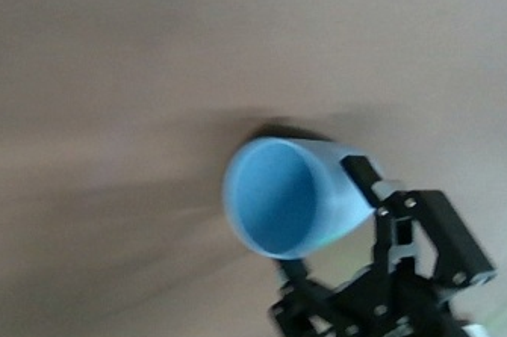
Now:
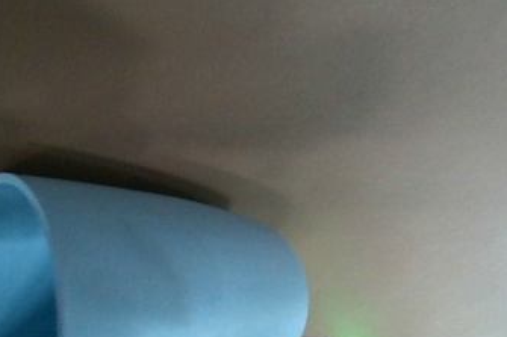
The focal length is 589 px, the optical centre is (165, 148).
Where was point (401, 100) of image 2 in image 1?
[384, 97]
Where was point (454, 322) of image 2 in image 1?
hidden
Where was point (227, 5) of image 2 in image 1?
[313, 72]
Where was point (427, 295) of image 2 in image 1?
hidden
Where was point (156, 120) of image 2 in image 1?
[286, 124]
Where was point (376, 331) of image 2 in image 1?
hidden
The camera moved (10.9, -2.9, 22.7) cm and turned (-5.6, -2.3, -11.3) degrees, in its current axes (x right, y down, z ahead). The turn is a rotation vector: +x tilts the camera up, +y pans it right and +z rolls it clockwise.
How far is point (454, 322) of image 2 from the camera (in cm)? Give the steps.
Match in image 1: hidden, so can't triangulate
Depth by eye ~ 46.1 cm
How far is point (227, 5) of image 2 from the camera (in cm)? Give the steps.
Match in image 1: (313, 72)
Lens distortion: small
Corrected for the turn = (313, 72) rotated by (5.6, 2.3, 11.3) degrees = (359, 46)
Shift in x = 359 - 227 = 132 px
Pixels from centre = 359 - 165 = 194 px
Depth = (focal length * move right - pixels from centre * move ahead) / shift = (589 * 10.9 - 194 * 22.7) / 132 = (6420.1 - 4403.8) / 132 = 2016.3 / 132 = 15.3 cm
